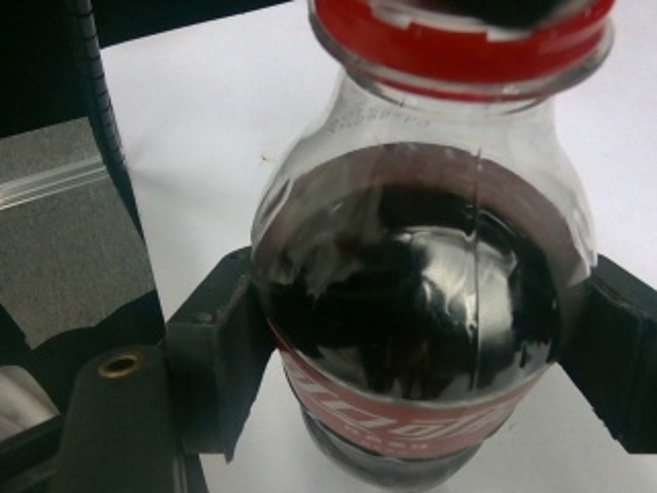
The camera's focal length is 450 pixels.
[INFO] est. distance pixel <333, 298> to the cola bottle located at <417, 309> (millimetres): 14
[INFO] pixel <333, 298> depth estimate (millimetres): 76
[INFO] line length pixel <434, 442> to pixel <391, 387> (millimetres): 22
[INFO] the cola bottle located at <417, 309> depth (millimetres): 72
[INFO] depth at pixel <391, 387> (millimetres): 75
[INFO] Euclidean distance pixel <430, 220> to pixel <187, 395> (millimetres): 49
